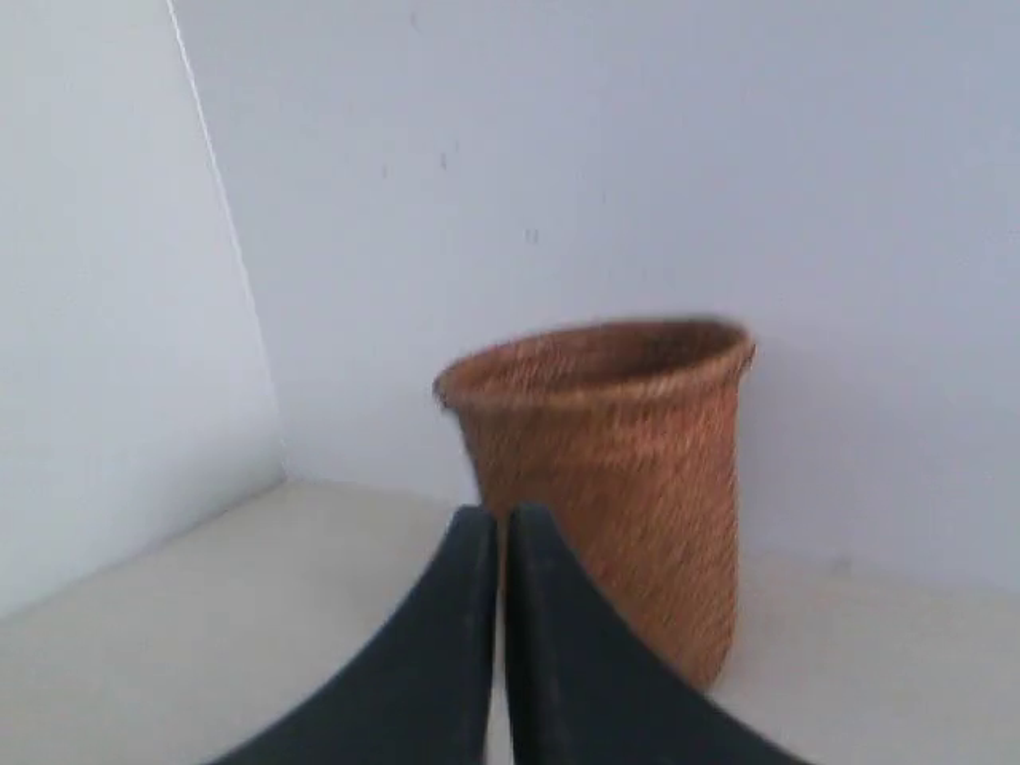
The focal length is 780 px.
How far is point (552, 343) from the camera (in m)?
0.753
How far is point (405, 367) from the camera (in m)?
1.023
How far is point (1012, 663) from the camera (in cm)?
57.9
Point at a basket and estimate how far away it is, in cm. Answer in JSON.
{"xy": [603, 423], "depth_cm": 53.5}
